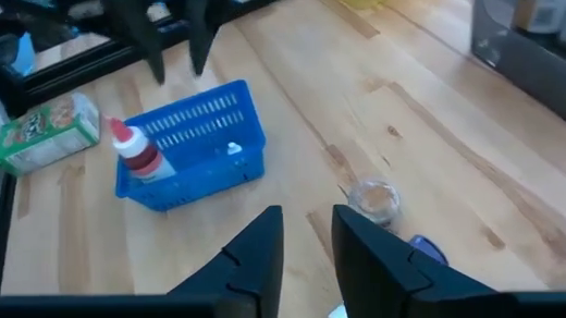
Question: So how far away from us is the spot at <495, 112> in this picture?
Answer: 37.2 centimeters

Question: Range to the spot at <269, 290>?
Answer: 6.9 centimeters

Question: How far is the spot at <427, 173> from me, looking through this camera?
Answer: 34.4 centimeters

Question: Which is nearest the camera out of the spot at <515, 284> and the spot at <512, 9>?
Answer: the spot at <515, 284>

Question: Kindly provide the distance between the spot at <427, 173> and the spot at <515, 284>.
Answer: 11.8 centimeters

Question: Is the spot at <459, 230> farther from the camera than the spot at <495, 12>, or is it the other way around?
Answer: the spot at <495, 12>

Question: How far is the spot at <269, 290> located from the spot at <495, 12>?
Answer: 45.6 centimeters

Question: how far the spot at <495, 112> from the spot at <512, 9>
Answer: 14.0 centimeters

